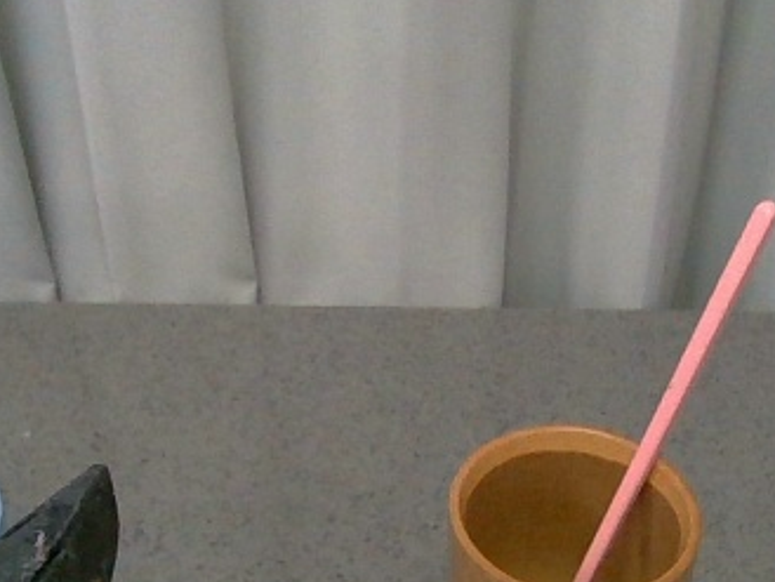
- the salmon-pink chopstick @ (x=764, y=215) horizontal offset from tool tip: 0.109 m to the right
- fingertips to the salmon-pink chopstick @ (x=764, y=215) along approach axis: 0.202 m
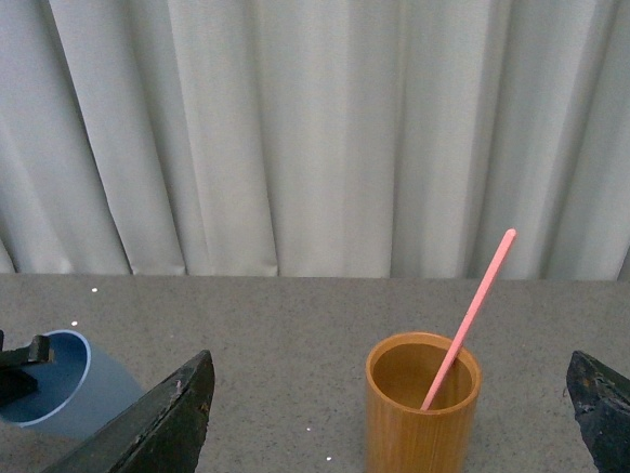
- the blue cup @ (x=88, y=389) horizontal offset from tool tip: 0.198 m to the left
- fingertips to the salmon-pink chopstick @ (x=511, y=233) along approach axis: 0.204 m
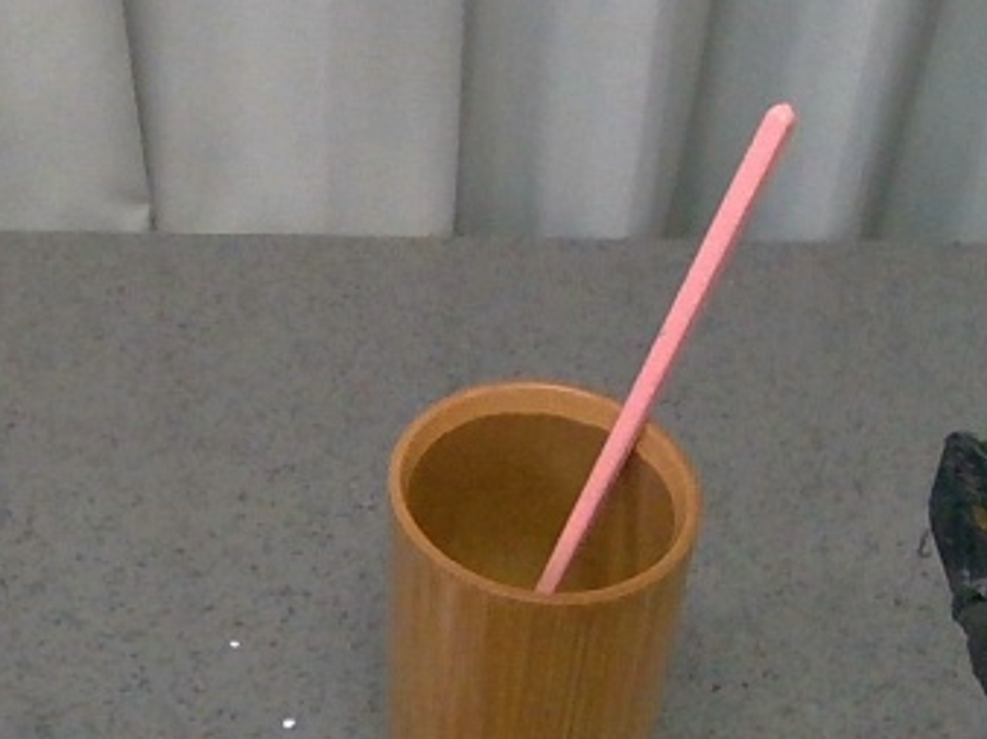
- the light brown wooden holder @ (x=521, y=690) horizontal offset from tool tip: 0.039 m to the right
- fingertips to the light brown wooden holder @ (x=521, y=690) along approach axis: 0.118 m
